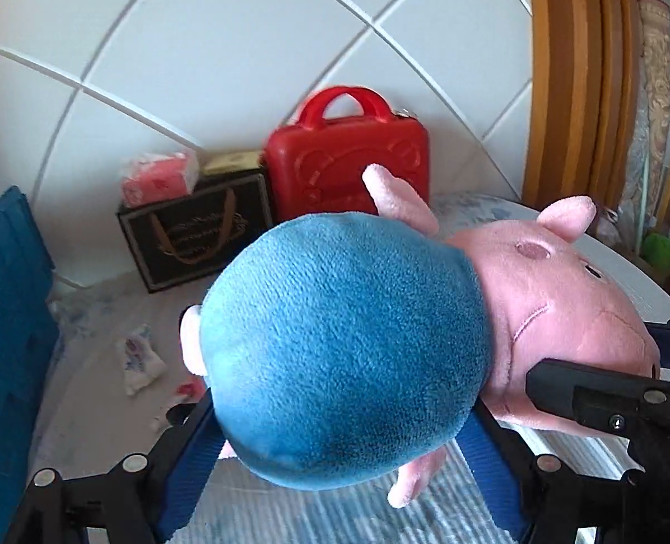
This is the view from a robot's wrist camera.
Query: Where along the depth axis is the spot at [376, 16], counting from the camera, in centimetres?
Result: 59.0
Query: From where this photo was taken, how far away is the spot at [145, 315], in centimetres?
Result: 55.8
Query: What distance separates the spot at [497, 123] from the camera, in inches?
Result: 32.1
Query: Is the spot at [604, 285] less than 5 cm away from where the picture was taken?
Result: No
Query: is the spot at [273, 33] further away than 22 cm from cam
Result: Yes
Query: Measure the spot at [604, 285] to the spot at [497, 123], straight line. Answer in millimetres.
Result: 902
